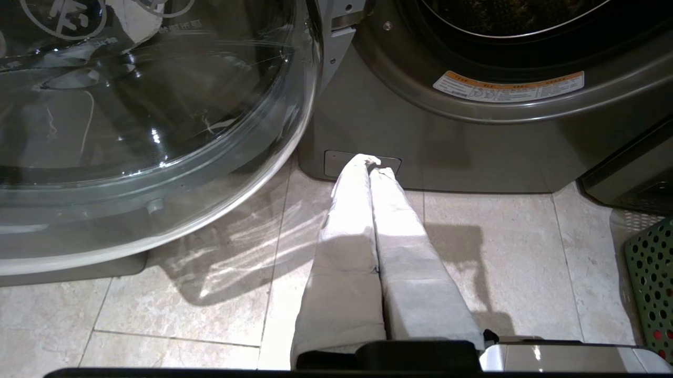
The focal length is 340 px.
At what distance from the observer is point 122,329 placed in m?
0.664

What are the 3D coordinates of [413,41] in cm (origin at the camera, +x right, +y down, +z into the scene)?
(11.2, -21.7, 49.8)

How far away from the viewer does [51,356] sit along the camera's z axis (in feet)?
2.094

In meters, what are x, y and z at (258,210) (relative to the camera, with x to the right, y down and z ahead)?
(-0.178, 0.045, 0.795)

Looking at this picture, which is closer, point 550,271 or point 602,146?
point 602,146

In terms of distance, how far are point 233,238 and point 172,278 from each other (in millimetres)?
146

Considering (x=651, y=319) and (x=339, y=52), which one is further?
(x=651, y=319)

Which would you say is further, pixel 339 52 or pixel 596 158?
pixel 596 158

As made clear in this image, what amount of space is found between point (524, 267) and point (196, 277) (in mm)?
719

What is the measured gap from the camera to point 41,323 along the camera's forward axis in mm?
663

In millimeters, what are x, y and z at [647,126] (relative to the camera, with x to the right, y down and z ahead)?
(555, -114, 606)

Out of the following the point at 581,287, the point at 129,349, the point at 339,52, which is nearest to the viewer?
the point at 339,52

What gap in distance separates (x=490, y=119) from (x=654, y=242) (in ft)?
1.559

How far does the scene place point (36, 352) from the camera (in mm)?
641

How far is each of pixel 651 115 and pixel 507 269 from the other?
388mm

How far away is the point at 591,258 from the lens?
0.784 metres

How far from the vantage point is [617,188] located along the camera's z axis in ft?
2.555

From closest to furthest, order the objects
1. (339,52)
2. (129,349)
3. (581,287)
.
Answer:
(339,52)
(129,349)
(581,287)

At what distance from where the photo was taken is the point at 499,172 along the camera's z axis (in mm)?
748

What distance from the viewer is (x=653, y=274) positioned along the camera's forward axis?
27.31 inches

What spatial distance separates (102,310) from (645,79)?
1.031 meters

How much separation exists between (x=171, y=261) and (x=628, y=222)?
107.2cm

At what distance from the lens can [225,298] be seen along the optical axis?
0.702 meters
